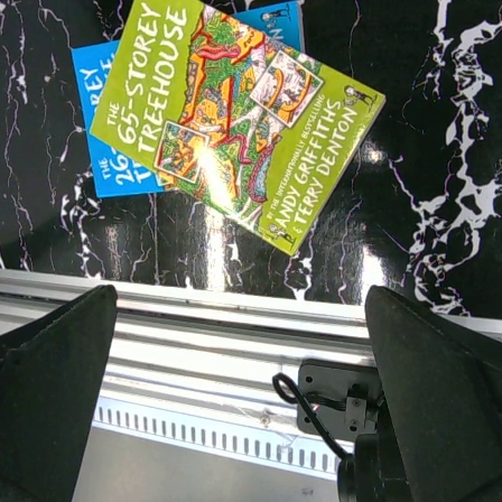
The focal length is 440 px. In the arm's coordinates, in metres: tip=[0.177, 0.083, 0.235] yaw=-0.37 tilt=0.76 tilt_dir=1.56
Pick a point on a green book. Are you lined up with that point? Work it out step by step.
Green book: pixel (243, 121)
Spot straight below the gripper: (330, 216)
Error right in the image: about -0.057 m
Error up in the image: about 0.073 m
Image right, in the arm's axes = (cos(yaw), sin(yaw)) = (cos(-0.37), sin(-0.37)) = (0.932, -0.362)
Image up, in the arm's axes = (-sin(yaw), cos(yaw)) = (0.362, 0.932)
Move = error right * image right + error up * image up = -0.057 * (0.932, -0.362) + 0.073 * (0.362, 0.932) = (-0.027, 0.089) m
Target = tip + move = (0.177, 0.083) + (-0.027, 0.089) = (0.150, 0.172) m
Distance to move = sqrt((-0.027)^2 + 0.089^2) = 0.093 m
Lined up (within 0.02 m)? 0.093 >= 0.02, so no
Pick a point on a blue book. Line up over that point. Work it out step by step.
Blue book: pixel (119, 176)
Spot straight below the gripper: (330, 216)
Error right in the image: about -0.182 m
Error up in the image: about 0.032 m
Image right, in the arm's axes = (cos(yaw), sin(yaw)) = (cos(-0.37), sin(-0.37)) = (0.932, -0.362)
Image up, in the arm's axes = (-sin(yaw), cos(yaw)) = (0.362, 0.932)
Move = error right * image right + error up * image up = -0.182 * (0.932, -0.362) + 0.032 * (0.362, 0.932) = (-0.158, 0.096) m
Target = tip + move = (0.177, 0.083) + (-0.158, 0.096) = (0.019, 0.179) m
Distance to move = sqrt((-0.158)^2 + 0.096^2) = 0.185 m
Already lined up (within 0.02 m)? 0.185 >= 0.02, so no
